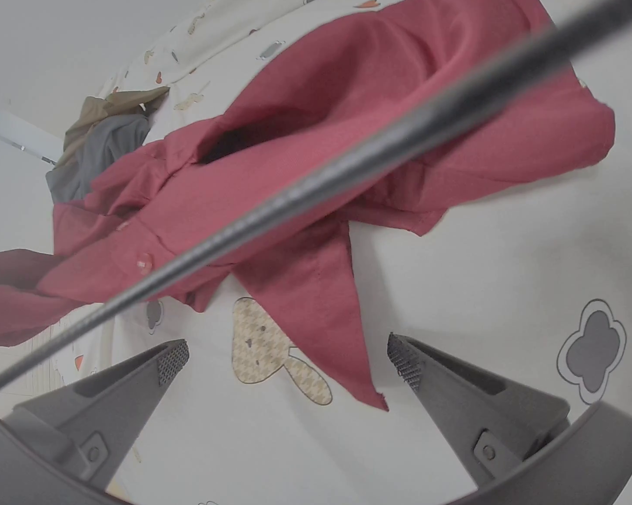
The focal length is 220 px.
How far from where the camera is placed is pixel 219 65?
30.9 cm

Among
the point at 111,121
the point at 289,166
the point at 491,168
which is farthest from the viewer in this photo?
the point at 111,121

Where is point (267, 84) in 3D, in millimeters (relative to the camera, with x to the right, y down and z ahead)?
(-27, -102, 113)

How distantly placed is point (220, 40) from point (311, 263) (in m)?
0.526

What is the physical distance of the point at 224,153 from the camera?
6.57 inches

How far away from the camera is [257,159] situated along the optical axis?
0.467ft

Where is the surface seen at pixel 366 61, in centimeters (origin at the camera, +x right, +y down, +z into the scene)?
(3.4, -11.4, 10.7)

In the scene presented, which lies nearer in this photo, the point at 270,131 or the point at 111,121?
the point at 270,131

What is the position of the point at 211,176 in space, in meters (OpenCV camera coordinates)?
(-0.076, -0.055, 0.147)

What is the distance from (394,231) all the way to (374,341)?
2.30 inches

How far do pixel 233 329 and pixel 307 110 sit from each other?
0.525ft

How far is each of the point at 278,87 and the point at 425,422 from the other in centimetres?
19.8

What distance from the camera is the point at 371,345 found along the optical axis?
112 millimetres

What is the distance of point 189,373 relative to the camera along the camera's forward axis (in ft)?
0.526

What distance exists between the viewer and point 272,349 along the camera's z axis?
13.5cm

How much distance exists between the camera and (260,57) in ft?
0.796

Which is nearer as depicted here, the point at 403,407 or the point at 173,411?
the point at 403,407

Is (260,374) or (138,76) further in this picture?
(138,76)

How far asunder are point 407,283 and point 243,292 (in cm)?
10.7

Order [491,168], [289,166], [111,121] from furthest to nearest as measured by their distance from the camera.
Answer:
[111,121], [289,166], [491,168]

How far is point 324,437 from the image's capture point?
10.7cm

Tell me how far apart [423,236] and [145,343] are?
278mm

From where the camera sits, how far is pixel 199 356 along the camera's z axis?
16.0cm
